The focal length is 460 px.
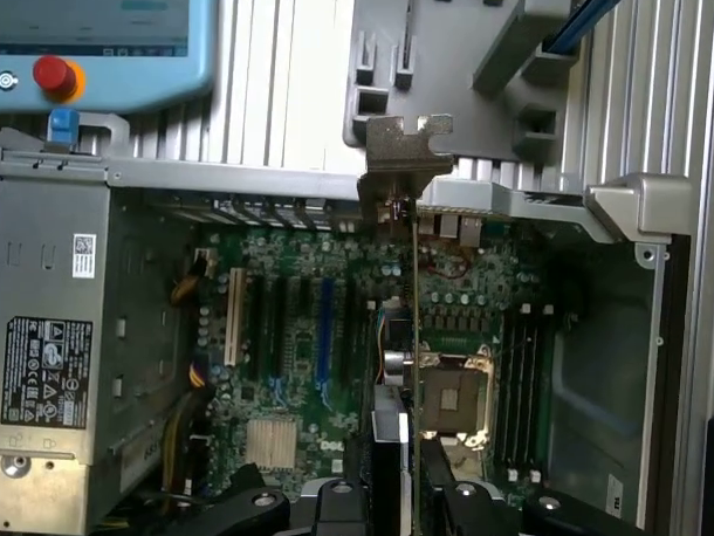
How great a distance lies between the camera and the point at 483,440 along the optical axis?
1.341ft

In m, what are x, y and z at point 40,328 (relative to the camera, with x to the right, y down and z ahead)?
(-0.185, 0.035, 0.265)

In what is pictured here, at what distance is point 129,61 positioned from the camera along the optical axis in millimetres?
396

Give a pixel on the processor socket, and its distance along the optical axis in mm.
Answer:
[458, 394], 412 mm

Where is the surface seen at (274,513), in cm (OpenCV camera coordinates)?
(-1.8, 5.2, 9.6)

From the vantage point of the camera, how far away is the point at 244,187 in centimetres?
26.5

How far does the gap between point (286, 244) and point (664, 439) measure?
31.1 centimetres

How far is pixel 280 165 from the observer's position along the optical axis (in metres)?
0.437

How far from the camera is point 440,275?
0.416 metres

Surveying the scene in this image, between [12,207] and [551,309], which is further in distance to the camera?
[551,309]

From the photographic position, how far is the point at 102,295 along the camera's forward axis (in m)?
0.267

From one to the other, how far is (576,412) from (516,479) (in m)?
0.083

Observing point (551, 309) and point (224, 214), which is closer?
point (224, 214)

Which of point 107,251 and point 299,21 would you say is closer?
point 107,251

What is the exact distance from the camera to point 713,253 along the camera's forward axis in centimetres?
43.8

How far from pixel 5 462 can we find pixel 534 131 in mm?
468

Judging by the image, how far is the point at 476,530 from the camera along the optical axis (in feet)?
0.285

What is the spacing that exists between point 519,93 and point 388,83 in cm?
12.4
